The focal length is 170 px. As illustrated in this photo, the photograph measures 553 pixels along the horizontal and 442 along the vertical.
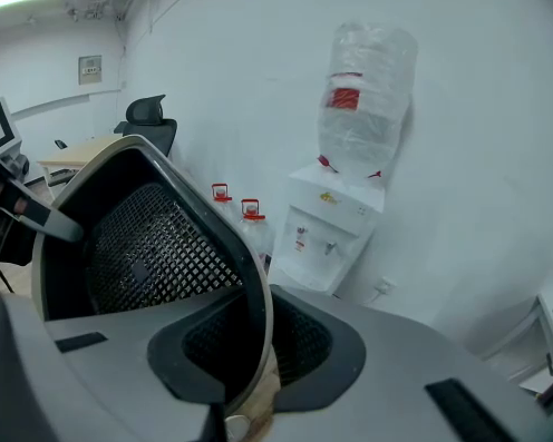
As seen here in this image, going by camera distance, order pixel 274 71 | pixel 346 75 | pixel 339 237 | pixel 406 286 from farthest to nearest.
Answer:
pixel 406 286
pixel 274 71
pixel 339 237
pixel 346 75

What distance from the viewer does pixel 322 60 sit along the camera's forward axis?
51.4 centimetres

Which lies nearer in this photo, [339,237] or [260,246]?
[339,237]

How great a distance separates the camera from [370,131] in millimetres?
379

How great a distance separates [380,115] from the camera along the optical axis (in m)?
0.349

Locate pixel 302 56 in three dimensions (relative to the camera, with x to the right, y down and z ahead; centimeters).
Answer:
(13.5, -72.1, 54.0)

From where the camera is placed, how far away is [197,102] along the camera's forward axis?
3.311ft

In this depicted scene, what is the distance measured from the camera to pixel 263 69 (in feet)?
2.157

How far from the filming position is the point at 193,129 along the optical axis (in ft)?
3.826

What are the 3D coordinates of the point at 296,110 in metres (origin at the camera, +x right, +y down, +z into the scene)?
(0.100, -0.511, 0.686)

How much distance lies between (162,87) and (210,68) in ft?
2.970

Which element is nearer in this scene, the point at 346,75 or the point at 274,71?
the point at 346,75

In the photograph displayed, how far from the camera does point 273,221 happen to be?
3.481ft

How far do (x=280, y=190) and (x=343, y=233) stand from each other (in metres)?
0.514

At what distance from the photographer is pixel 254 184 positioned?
1025mm

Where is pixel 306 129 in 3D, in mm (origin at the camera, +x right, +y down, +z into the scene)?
(143, -419, 706)

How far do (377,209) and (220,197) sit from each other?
867mm

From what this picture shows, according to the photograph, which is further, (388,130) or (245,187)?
(245,187)

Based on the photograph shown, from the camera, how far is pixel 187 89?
39.65 inches

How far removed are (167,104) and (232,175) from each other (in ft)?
3.805

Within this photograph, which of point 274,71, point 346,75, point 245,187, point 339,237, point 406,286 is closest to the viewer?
point 346,75

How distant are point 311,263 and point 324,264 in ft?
0.196

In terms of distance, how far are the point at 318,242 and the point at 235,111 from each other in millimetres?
877
